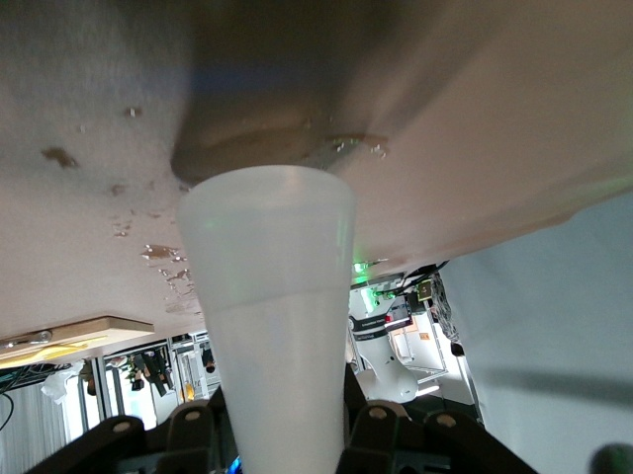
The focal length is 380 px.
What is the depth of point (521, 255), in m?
1.64
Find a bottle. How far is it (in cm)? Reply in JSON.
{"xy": [272, 277], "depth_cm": 11.6}
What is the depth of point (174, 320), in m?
0.83
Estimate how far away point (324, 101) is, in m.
0.12
